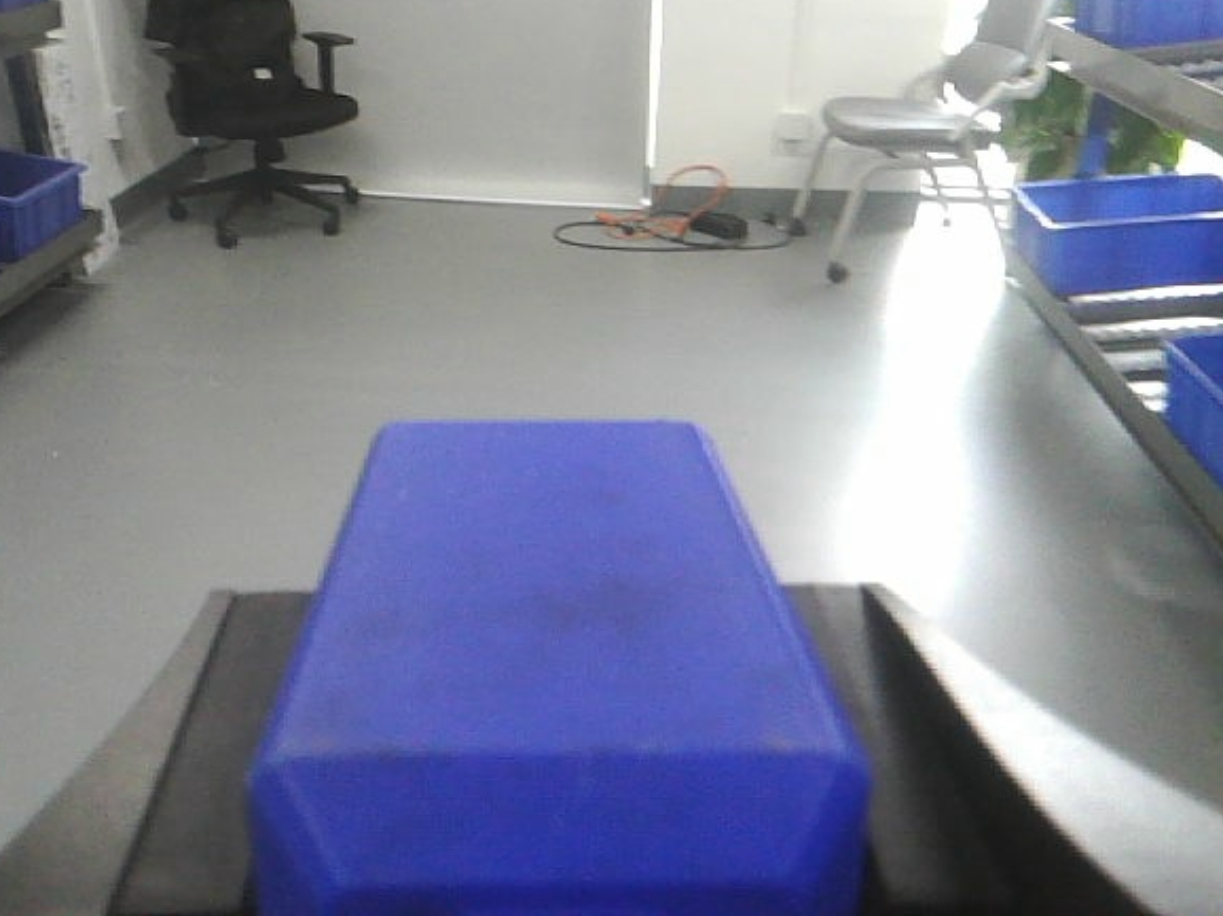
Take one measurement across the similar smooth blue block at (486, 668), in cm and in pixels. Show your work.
Physical size: about 4.0 cm
Edges: (290, 668), (819, 668)
Size in pixels = 819 - 290 = 529 px
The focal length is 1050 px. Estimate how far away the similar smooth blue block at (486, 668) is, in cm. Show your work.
Distance from the camera = focal length * physical size / size in pixels = 1050 * 4.0 / 529 = 7.9 cm
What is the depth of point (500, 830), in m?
0.068
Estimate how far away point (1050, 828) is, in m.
0.070
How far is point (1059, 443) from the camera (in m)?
2.123
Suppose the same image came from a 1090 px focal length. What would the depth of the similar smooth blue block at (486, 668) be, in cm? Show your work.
Distance from the camera = focal length * physical size / size in pixels = 1090 * 4.0 / 529 = 8.2 cm
